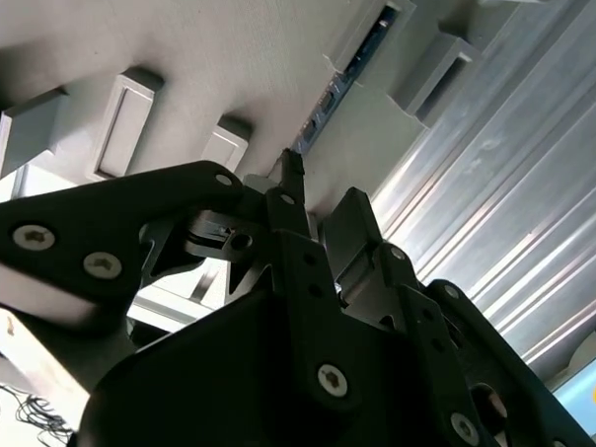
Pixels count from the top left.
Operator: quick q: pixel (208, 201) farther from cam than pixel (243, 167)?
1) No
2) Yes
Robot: 1)
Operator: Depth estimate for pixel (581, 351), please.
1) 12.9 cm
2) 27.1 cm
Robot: 2)
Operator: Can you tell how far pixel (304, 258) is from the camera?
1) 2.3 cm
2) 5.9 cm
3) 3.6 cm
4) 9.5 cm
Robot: 4)
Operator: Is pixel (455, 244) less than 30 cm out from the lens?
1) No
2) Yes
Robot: 2)
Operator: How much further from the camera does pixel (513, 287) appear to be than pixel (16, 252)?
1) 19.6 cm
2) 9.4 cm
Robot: 1)
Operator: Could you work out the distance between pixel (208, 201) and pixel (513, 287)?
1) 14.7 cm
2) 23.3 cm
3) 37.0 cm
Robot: 2)
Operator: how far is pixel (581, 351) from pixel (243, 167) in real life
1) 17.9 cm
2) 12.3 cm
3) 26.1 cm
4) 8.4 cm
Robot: 3)
